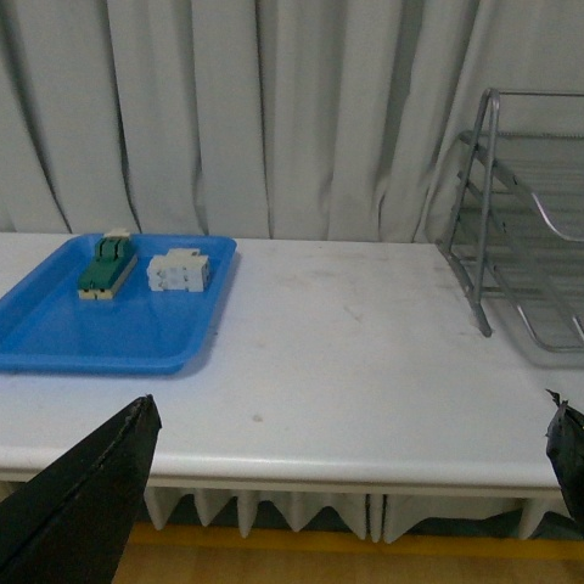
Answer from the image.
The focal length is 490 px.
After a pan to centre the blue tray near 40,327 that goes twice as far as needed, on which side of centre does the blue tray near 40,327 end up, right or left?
right
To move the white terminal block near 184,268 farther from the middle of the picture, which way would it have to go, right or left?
left
